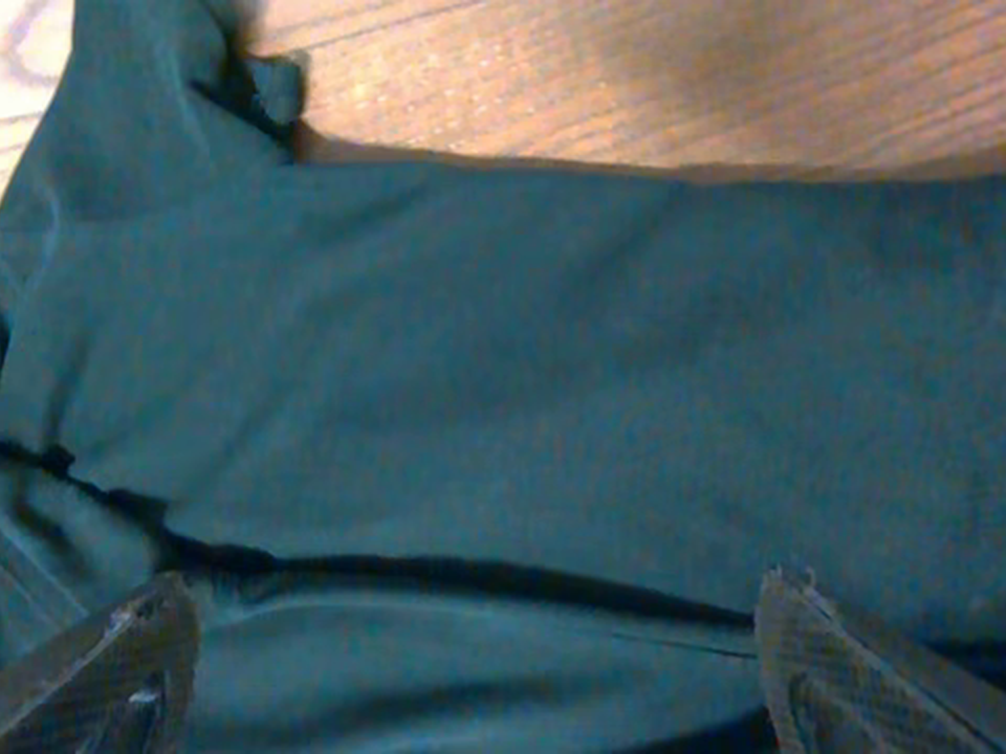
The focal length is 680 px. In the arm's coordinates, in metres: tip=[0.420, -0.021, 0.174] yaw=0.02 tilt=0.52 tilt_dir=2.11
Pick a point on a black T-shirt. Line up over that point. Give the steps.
Black T-shirt: pixel (480, 405)
Where the gripper would land: (600, 470)
Gap right in the image ≈ -0.050 m
Gap up in the image ≈ 0.025 m
Image right, in the arm's axes = (cos(yaw), sin(yaw)) = (cos(0.02), sin(0.02)) = (1.000, 0.020)
Image up, in the arm's axes = (-sin(yaw), cos(yaw)) = (-0.020, 1.000)
Move = gap right × image right + gap up × image up = -0.050 × (1.000, 0.020) + 0.025 × (-0.020, 1.000) = (-0.051, 0.024) m
Target = tip + move = (0.420, -0.021) + (-0.051, 0.024) = (0.369, 0.003) m
Distance to move = √((-0.051)² + 0.024²) = 0.056 m
Lined up before the move (within 0.02 m)? 0.056 ≥ 0.02, so no
